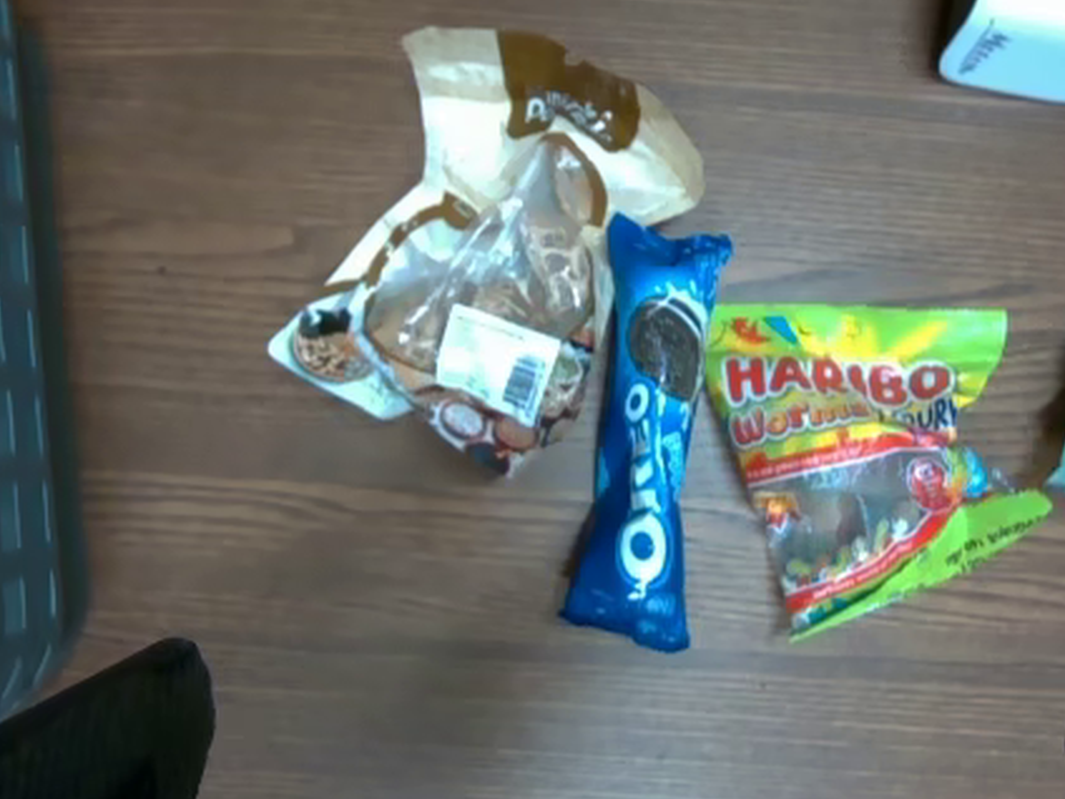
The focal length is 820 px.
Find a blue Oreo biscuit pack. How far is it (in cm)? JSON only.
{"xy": [629, 601], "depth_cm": 35.8}
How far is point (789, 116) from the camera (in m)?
0.422
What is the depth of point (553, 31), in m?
0.417
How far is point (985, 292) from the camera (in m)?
0.421
